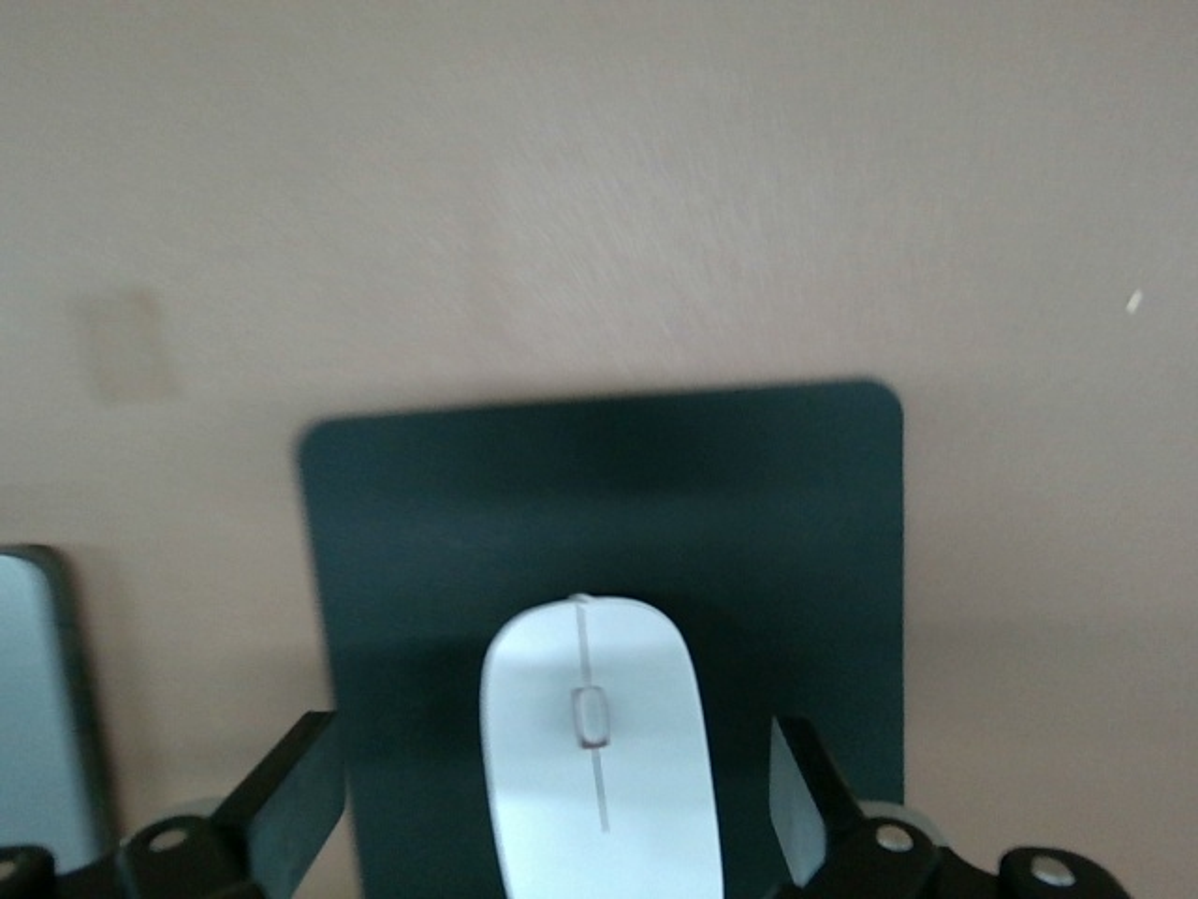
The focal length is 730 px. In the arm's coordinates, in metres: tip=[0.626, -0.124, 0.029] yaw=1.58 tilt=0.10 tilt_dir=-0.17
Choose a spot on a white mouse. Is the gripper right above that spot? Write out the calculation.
White mouse: pixel (596, 751)
Where the gripper would land: (566, 679)
Gap right in the picture ≈ 0.007 m
Gap up in the picture ≈ -0.018 m
Picture right, in the arm's axes = (cos(yaw), sin(yaw)) = (cos(1.58), sin(1.58)) = (-0.009, 1.000)
Picture up, in the arm's axes = (-sin(yaw), cos(yaw)) = (-1.000, -0.009)
Move = gap right × picture right + gap up × picture up = 0.007 × (-0.009, 1.000) + (-0.018) × (-1.000, -0.009) = (0.018, 0.007) m
New position = tip + move = (0.626, -0.124) + (0.018, 0.007) = (0.644, -0.117) m
Length of the move = √(0.018² + 0.007²) = 0.019 m
Lined up (within 0.02 m)? 0.019 < 0.02, so yes
